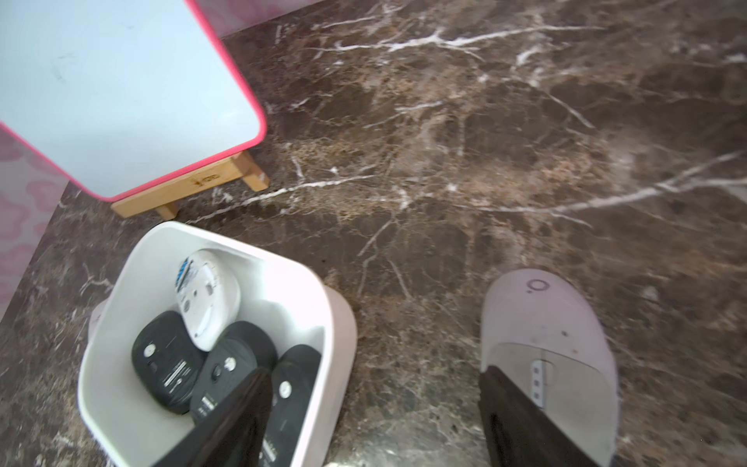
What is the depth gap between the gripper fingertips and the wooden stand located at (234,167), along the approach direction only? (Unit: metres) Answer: Around 0.194 metres forward.
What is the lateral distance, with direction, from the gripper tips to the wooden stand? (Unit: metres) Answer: I'd say 0.136 metres left.
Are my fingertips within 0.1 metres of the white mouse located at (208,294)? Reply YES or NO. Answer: NO.
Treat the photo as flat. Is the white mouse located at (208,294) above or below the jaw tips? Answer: In the photo, the white mouse located at (208,294) is above the jaw tips.
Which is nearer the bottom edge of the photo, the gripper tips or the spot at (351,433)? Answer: The spot at (351,433) is closer to the bottom edge than the gripper tips.
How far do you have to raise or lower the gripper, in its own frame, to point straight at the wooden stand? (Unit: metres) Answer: It's 0.027 metres up.
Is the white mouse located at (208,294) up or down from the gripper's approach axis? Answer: The gripper should go down.
